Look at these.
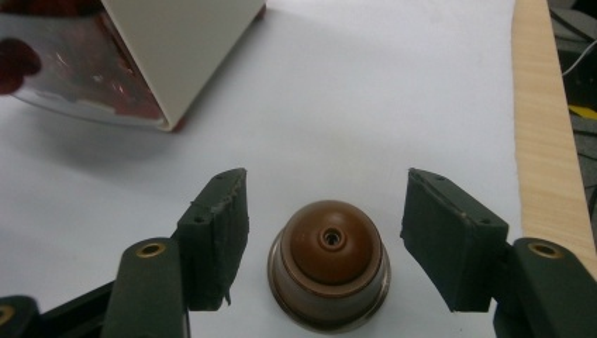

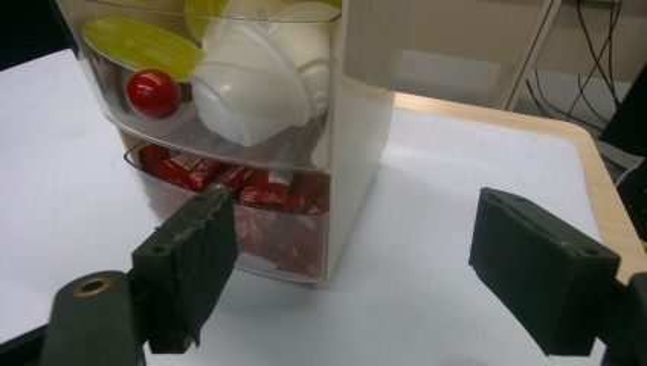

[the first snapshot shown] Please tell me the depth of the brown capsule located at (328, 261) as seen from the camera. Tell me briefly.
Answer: Estimated at 10.5 cm.
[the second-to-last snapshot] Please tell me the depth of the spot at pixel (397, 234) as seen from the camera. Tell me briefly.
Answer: The camera is 14.6 cm from the spot at pixel (397, 234).
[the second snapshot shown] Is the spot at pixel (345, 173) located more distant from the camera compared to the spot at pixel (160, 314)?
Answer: yep
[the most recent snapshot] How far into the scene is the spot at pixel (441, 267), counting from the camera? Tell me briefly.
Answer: Maybe 22.8 cm.
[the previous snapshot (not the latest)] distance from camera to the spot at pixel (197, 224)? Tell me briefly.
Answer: I'd say 6.8 cm.
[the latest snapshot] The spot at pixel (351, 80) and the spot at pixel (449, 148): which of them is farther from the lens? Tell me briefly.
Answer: The spot at pixel (449, 148) sits farther back.
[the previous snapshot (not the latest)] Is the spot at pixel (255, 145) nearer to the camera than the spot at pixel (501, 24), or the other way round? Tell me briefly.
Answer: The spot at pixel (255, 145) sits closer.
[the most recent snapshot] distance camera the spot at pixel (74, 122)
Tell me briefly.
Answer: It's roughly 35.4 cm from the lens.
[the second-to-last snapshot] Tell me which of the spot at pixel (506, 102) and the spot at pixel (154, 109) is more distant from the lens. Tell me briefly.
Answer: The farther one is the spot at pixel (506, 102).
